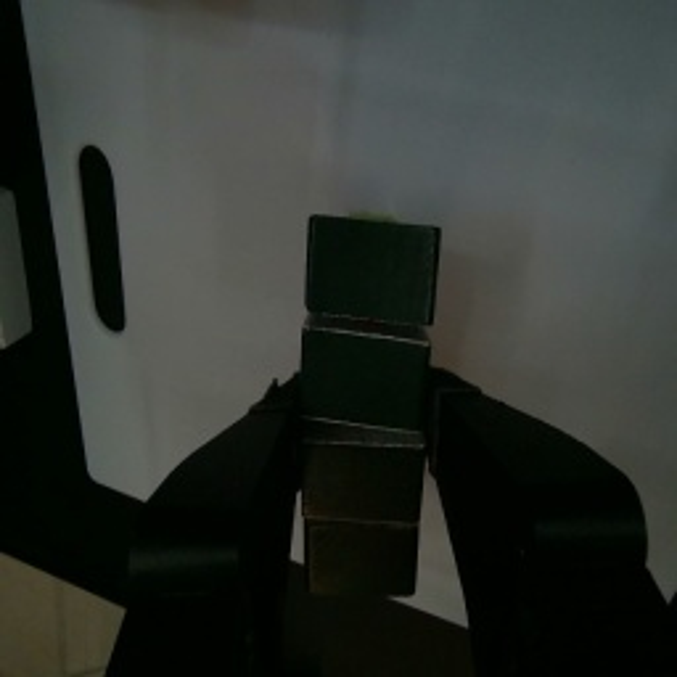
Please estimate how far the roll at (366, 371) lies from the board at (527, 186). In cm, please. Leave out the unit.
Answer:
10.2
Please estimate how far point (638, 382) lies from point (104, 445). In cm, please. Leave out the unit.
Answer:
32.1
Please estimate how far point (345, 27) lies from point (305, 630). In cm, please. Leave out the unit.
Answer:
28.9
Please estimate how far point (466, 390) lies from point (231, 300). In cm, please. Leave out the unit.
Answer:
14.5
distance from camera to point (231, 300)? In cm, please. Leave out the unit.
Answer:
22.4
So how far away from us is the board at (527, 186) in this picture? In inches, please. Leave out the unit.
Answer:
6.7
